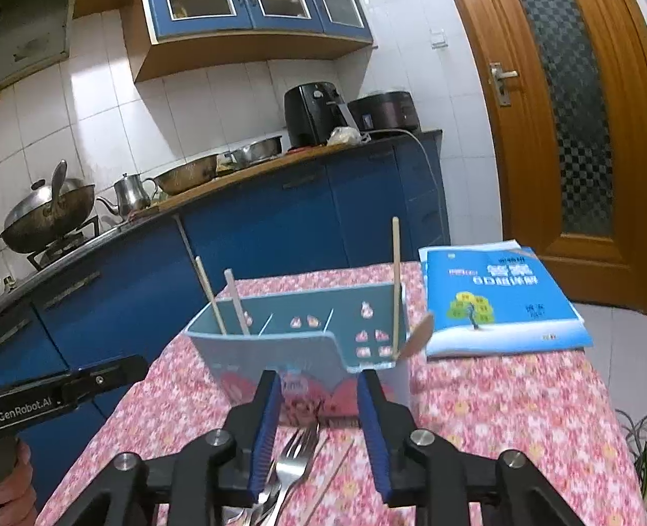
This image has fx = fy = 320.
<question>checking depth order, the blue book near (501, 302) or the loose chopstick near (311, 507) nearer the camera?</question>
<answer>The loose chopstick</answer>
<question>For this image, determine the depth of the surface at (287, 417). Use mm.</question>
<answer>267 millimeters</answer>
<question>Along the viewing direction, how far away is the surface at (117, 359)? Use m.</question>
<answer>0.165 meters</answer>
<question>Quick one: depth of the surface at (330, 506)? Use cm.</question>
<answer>18.0 centimeters</answer>
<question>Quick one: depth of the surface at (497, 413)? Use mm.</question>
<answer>221 millimeters</answer>
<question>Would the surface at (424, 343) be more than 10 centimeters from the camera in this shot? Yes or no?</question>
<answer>Yes</answer>
